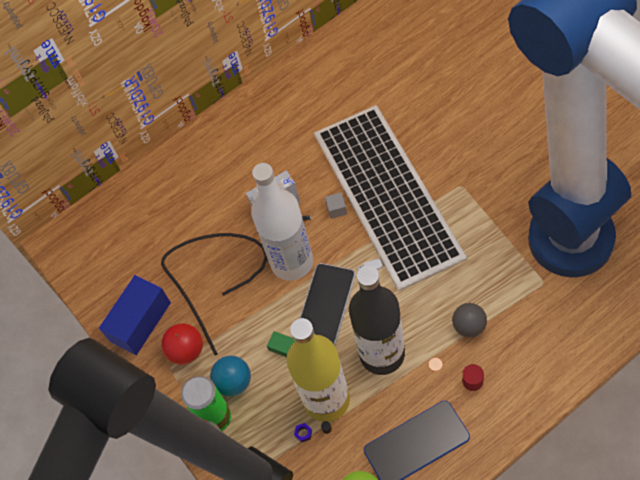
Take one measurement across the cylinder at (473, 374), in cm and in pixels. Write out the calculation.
Real span ~ 4.1 cm
Edge pixels: (473, 364), (473, 390)
Span in pixels = 390 - 364 = 26 px
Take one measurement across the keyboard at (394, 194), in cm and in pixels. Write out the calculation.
Real span ~ 12.7 cm
Edge pixels: (357, 214), (420, 180)
Span in pixels = sqrt((420 - 357)**2 + (214 - 180)**2) = 72 px
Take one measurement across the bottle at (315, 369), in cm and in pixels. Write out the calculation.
Real span ~ 7.1 cm
Edge pixels: (293, 379), (339, 360)
Span in pixels = sqrt((339 - 293)**2 + (379 - 360)**2) = 50 px
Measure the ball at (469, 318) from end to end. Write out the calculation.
Real span ~ 5.5 cm
Edge pixels: (469, 303), (469, 337)
Span in pixels = 337 - 303 = 34 px
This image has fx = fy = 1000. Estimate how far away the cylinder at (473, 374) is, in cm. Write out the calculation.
Distance from the camera = focal length * real span / span in pixels = 1000 * 4.1 / 26 = 157.7 cm
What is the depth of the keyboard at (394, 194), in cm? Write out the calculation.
Distance from the camera = focal length * real span / span in pixels = 1000 * 12.7 / 72 = 176.4 cm
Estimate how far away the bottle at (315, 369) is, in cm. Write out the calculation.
Distance from the camera = focal length * real span / span in pixels = 1000 * 7.1 / 50 = 142.0 cm
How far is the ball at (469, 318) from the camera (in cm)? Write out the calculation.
Distance from the camera = focal length * real span / span in pixels = 1000 * 5.5 / 34 = 161.8 cm
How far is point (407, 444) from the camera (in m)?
1.570
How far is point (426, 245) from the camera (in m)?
1.715
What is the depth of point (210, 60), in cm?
183.5
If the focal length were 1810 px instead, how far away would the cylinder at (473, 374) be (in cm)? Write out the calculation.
Distance from the camera = focal length * real span / span in pixels = 1810 * 4.1 / 26 = 285.4 cm
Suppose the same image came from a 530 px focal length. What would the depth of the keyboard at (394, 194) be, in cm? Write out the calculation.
Distance from the camera = focal length * real span / span in pixels = 530 * 12.7 / 72 = 93.5 cm
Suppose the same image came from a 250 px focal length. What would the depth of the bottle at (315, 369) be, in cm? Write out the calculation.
Distance from the camera = focal length * real span / span in pixels = 250 * 7.1 / 50 = 35.5 cm
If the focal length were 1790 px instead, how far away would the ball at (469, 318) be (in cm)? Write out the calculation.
Distance from the camera = focal length * real span / span in pixels = 1790 * 5.5 / 34 = 289.6 cm
